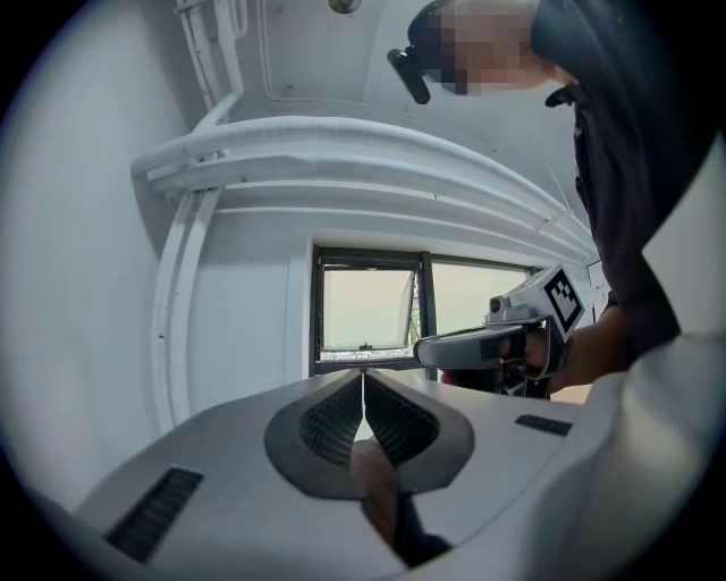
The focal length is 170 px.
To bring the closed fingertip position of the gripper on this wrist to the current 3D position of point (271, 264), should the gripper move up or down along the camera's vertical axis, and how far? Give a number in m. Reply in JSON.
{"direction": "up", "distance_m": 0.202}

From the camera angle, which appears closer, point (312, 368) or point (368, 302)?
point (312, 368)

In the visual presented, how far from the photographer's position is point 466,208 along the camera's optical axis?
3.824 feet

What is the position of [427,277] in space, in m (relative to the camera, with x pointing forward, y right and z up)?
(1.390, 0.538, 0.104)

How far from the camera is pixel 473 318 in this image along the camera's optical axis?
1.525m

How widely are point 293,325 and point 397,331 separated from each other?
1.018m

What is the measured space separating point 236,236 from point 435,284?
1.604 metres

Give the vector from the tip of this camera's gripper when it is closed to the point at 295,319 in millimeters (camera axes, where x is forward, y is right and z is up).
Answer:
(795, -384, -112)

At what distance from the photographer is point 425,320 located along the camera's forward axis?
1.332 m

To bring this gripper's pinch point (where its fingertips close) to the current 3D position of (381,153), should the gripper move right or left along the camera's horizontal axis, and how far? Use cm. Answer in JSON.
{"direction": "right", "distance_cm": 8.6}

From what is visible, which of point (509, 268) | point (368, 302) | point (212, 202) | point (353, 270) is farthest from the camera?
point (509, 268)

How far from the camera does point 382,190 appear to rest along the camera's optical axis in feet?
3.362

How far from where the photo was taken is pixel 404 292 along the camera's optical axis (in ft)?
5.175

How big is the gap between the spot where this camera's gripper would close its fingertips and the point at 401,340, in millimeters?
1593

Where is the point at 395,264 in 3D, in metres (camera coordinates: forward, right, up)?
(1.388, 0.264, 0.205)

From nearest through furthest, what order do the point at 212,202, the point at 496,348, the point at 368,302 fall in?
the point at 496,348, the point at 212,202, the point at 368,302

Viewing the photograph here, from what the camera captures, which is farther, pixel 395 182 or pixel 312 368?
pixel 312 368

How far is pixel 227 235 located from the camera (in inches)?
36.76

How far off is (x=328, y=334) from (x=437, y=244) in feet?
3.888

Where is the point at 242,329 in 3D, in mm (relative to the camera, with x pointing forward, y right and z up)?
(854, -696, -230)

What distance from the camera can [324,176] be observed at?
0.808m

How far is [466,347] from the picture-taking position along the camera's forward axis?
14.2cm

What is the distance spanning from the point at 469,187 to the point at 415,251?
2.144 feet

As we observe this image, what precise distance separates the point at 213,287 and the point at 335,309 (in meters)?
0.931

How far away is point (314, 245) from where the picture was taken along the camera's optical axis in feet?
4.162

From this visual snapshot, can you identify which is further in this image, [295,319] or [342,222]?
[342,222]

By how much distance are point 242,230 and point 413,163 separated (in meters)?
1.133
